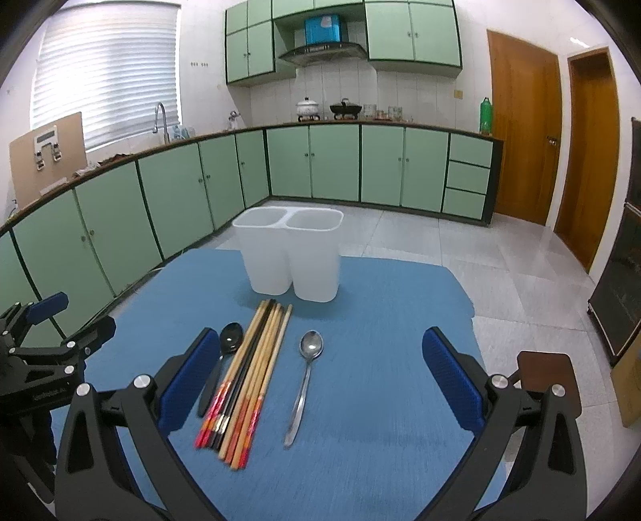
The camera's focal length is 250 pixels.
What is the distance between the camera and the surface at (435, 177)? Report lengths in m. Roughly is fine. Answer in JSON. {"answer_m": 1.75}
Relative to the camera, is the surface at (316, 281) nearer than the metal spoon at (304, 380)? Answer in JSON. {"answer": false}
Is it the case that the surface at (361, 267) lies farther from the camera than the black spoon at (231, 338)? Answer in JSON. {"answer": true}
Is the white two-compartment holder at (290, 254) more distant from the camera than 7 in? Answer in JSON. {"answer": true}
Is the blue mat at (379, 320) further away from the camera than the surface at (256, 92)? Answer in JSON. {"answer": false}
